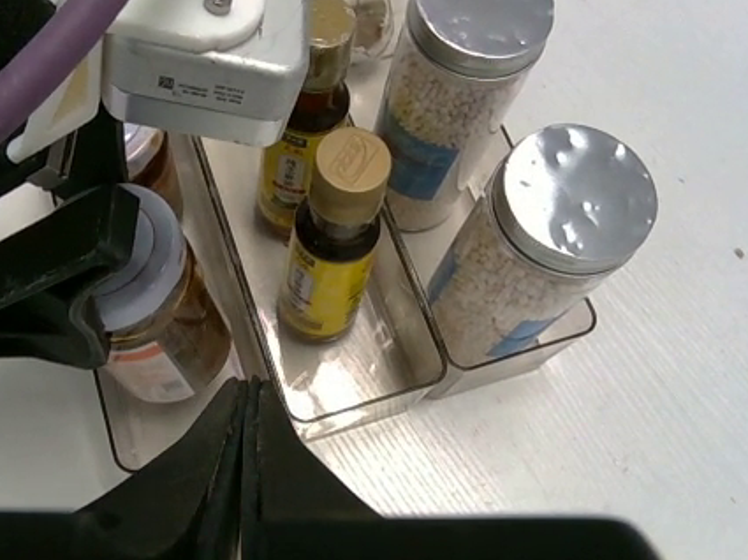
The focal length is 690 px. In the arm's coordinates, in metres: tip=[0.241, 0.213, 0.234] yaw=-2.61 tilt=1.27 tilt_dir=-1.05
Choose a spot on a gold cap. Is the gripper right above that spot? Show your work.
Gold cap: pixel (354, 159)
Spot straight below the gripper: (247, 514)
Error right in the image ≈ 0.035 m
Error up in the image ≈ 0.106 m
Image right, in the arm's axes = (cos(yaw), sin(yaw)) = (cos(-2.61), sin(-2.61)) = (-0.862, -0.507)
Image up, in the arm's axes = (-sin(yaw), cos(yaw)) = (0.507, -0.862)
Move = error right × image right + error up × image up = 0.035 × (-0.862, -0.507) + 0.106 × (0.507, -0.862) = (0.024, -0.109) m
Target = tip + move = (0.241, 0.213) + (0.024, -0.109) = (0.265, 0.104) m
Length of the move = √(0.024² + (-0.109)²) = 0.112 m
Lined up (within 0.02 m)? 0.112 ≥ 0.02, so no
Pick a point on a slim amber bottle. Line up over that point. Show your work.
Slim amber bottle: pixel (319, 115)
Spot straight below the gripper: (247, 514)
Error right in the image ≈ 0.027 m
Error up in the image ≈ 0.157 m
Image right, in the arm's axes = (cos(yaw), sin(yaw)) = (cos(-2.61), sin(-2.61)) = (-0.862, -0.507)
Image up, in the arm's axes = (-sin(yaw), cos(yaw)) = (0.507, -0.862)
Move = error right × image right + error up × image up = 0.027 × (-0.862, -0.507) + 0.157 × (0.507, -0.862) = (0.056, -0.149) m
Target = tip + move = (0.241, 0.213) + (0.056, -0.149) = (0.297, 0.064) m
Length of the move = √(0.056² + (-0.149)²) = 0.159 m
Lined up already (within 0.02 m)? 0.159 ≥ 0.02, so no
